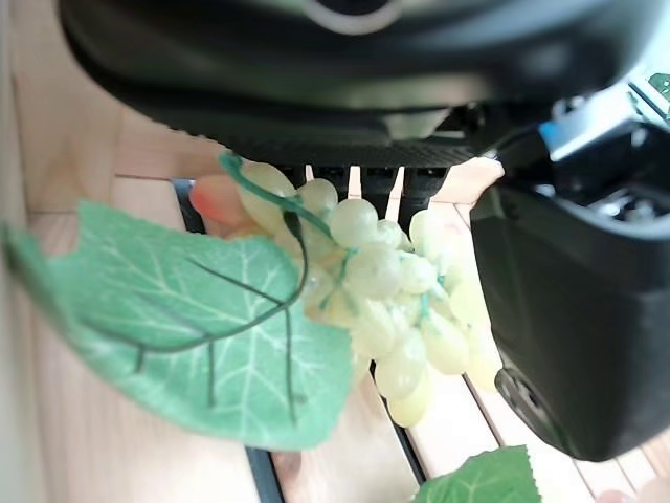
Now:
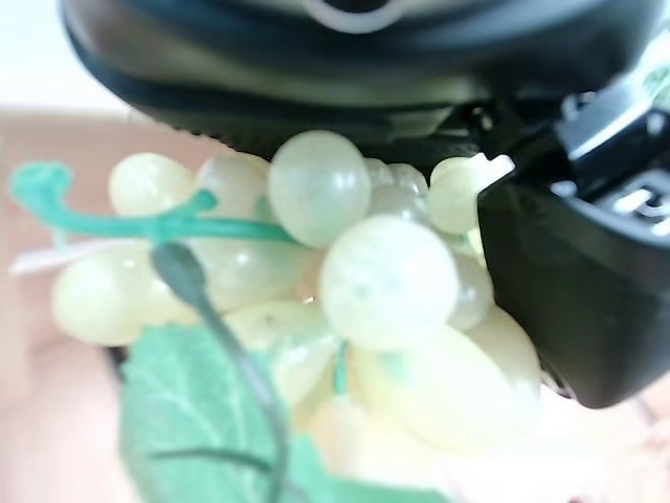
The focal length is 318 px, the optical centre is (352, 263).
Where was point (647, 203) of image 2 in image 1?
moved
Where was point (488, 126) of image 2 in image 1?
on the gripper
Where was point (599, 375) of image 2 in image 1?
on the gripper
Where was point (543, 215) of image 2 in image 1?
on the gripper
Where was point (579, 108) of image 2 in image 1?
moved
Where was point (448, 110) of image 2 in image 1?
on the gripper
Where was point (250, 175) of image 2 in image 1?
moved
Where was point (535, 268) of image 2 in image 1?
on the gripper
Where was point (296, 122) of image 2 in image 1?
on the gripper
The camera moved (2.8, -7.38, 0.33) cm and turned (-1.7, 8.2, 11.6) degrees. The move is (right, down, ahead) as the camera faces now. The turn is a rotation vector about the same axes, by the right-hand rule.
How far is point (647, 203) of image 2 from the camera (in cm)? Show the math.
Match in image 1: it moved, so can't triangulate
Estimated depth ≈ 5.6 cm
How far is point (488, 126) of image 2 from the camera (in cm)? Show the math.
Match in image 1: it moves with the camera, so can't triangulate
Estimated depth ≈ 6.1 cm
